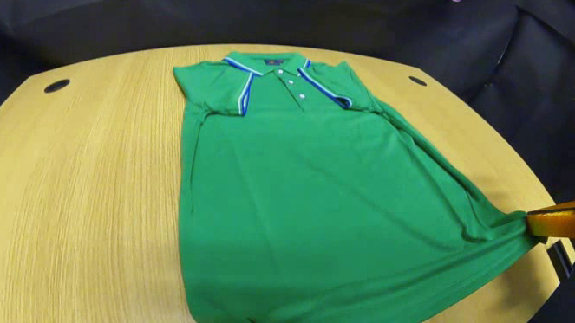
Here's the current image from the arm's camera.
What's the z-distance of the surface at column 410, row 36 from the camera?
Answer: Its depth is about 674 mm.
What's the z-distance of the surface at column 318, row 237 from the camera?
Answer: Its depth is about 217 mm.
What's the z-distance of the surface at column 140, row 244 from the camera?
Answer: Its depth is about 184 mm.
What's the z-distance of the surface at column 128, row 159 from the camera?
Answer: Its depth is about 253 mm.
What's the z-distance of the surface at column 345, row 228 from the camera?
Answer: Its depth is about 230 mm.
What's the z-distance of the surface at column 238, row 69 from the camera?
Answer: Its depth is about 457 mm.
